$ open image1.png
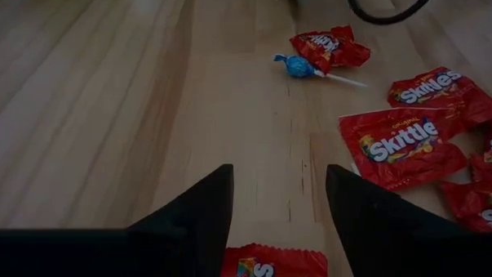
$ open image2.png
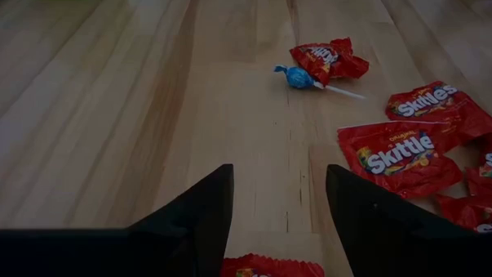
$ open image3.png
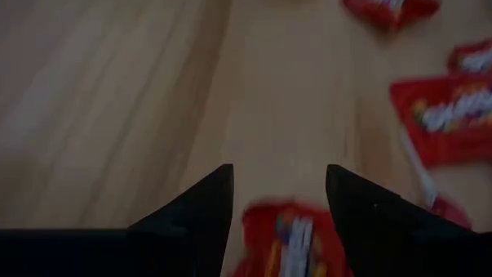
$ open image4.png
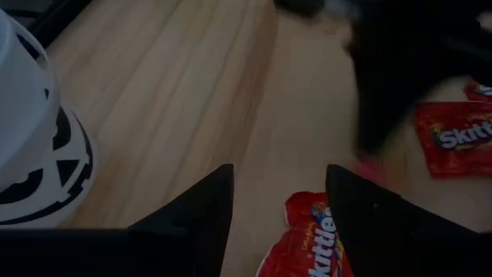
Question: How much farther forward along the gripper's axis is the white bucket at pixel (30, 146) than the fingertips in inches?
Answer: 1.7 inches

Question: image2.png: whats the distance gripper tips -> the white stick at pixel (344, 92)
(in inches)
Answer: 6.9 inches

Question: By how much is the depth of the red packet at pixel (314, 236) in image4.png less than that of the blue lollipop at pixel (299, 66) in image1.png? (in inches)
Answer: 2.9 inches

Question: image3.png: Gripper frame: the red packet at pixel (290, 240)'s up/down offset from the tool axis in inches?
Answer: 1.6 inches down

